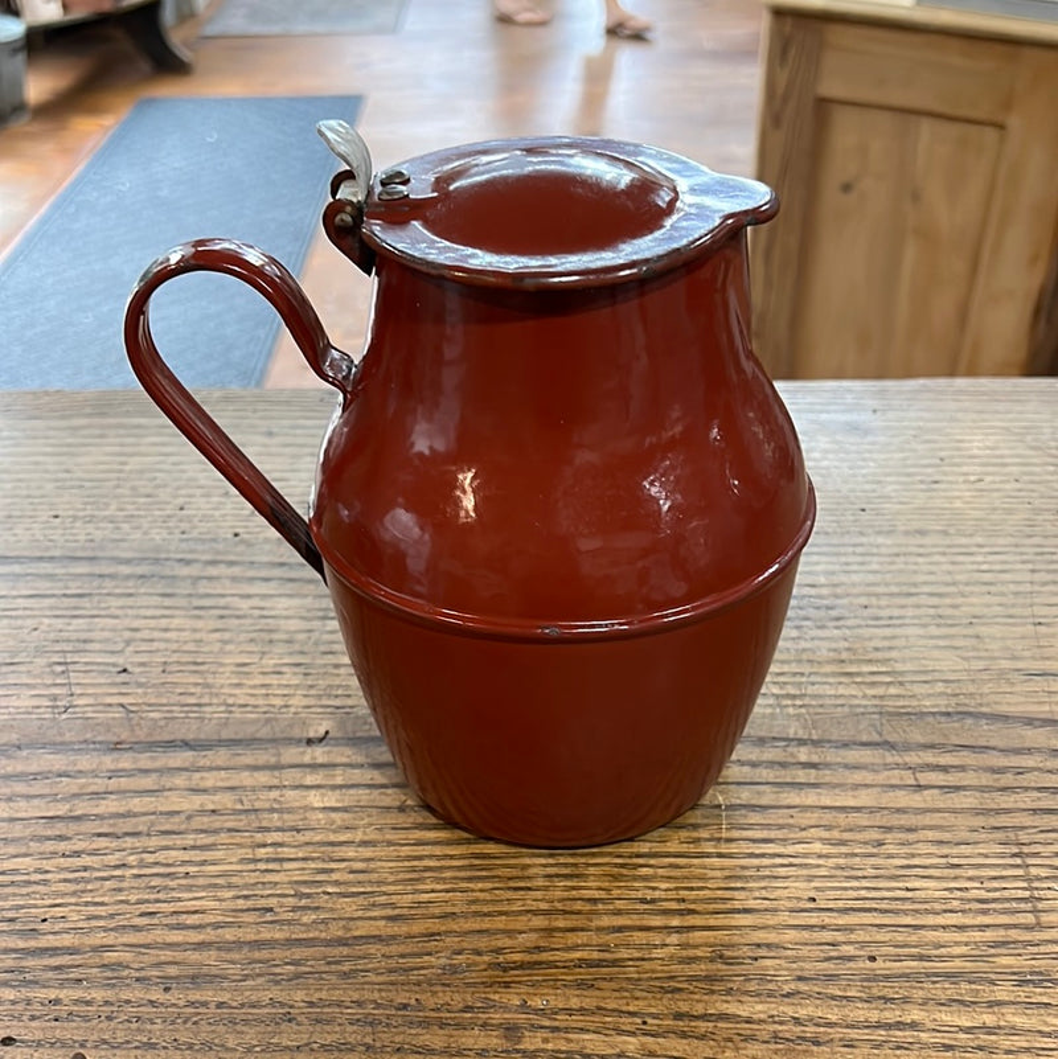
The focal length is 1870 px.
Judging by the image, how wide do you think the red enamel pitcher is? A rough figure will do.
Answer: 188 millimetres
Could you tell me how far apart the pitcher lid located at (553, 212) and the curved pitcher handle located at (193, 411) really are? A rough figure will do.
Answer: 123 millimetres
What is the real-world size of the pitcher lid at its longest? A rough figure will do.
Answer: 107 millimetres
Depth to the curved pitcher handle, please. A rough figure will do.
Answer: 536 millimetres
